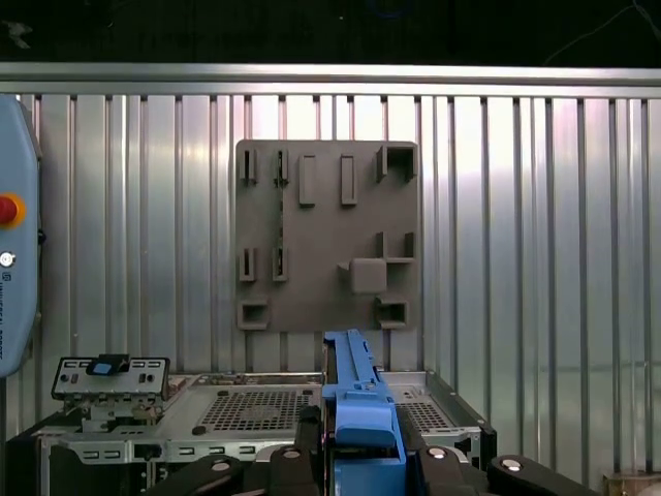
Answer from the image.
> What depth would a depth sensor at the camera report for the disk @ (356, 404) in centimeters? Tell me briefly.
Maybe 12.9 centimetres.
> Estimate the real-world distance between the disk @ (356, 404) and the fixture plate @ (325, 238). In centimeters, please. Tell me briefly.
It comes to 33.9 centimetres.
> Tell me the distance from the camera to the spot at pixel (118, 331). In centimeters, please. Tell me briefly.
The depth is 46.2 centimetres.
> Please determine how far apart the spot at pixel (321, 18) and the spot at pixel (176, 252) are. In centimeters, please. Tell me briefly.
I'd say 112.3 centimetres.
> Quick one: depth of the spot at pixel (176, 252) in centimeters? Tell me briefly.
Maybe 46.5 centimetres.
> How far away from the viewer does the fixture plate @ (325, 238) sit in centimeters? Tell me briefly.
Around 46.1 centimetres.
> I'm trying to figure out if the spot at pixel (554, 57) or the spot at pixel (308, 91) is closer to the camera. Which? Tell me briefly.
That's the spot at pixel (308, 91).
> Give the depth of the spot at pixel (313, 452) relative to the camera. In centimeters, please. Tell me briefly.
The camera is 11.2 centimetres from the spot at pixel (313, 452).
